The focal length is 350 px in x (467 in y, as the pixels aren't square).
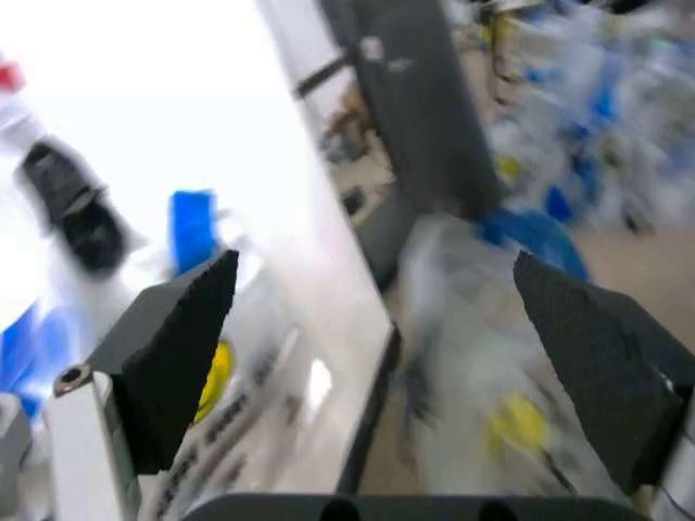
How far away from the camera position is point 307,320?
65.9 cm

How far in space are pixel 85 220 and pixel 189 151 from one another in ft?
0.583

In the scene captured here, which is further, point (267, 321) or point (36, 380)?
point (267, 321)

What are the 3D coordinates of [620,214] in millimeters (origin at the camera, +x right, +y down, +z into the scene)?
(620, -81, 776)

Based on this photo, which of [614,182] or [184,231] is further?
[614,182]

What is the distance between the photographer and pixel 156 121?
1.609ft

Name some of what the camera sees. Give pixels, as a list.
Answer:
- garbage bag [489,401]

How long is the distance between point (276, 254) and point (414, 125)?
42.1 centimetres

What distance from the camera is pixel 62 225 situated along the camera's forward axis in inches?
14.22

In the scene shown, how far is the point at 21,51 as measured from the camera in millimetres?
379

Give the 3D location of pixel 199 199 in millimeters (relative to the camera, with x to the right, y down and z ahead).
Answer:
(-181, -59, 438)

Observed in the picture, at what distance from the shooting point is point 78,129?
408 mm

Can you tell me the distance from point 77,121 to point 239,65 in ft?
0.980

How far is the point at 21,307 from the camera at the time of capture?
338 mm

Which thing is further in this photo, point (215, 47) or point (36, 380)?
point (215, 47)

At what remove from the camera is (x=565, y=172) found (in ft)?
2.767

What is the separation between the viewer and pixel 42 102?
0.385m

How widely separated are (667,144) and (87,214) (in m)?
0.982
